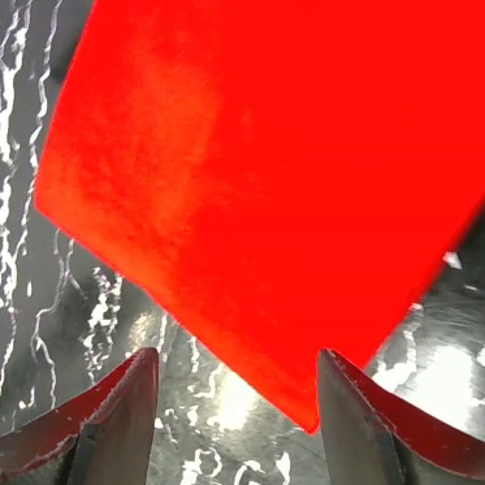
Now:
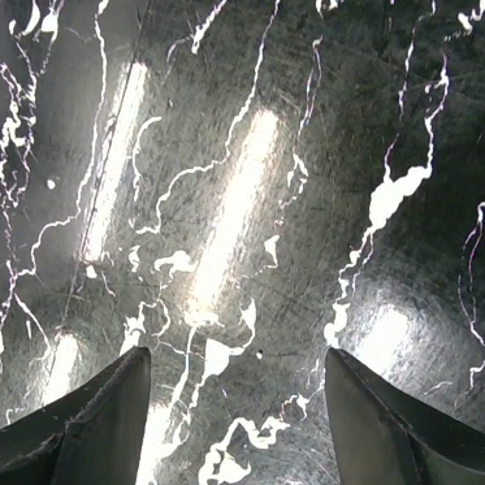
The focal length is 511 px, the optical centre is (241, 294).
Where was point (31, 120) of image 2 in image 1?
[116, 307]
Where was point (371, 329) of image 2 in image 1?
hidden
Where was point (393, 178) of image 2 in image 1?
[386, 370]
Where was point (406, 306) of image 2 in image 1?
hidden
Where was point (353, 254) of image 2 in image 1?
hidden
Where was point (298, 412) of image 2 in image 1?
out of view
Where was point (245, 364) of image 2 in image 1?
out of view
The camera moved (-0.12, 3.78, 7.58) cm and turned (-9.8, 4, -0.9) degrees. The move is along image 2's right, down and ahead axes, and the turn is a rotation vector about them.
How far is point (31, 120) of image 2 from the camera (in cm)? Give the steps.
In image 1: (116, 307)
Lens distortion: small
Without the rotation = (116, 307) rotated by (9.8, -4, 0.9) degrees = (76, 216)
Shift in y = 216 − 120 = 96 px
Pixels from centre = 216 − 294 = -78 px
Depth = (focal length × move down − pixels from centre × move ahead) ÷ shift = (511 × 3.78 − (-78) × 7.58) ÷ 96 = (1931.58 − (-591.24)) ÷ 96 = 2522.82 ÷ 96 = 26.3 cm
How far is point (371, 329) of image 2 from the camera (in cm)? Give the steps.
In image 1: hidden, so can't triangulate
Estimated depth ≈ 20.7 cm
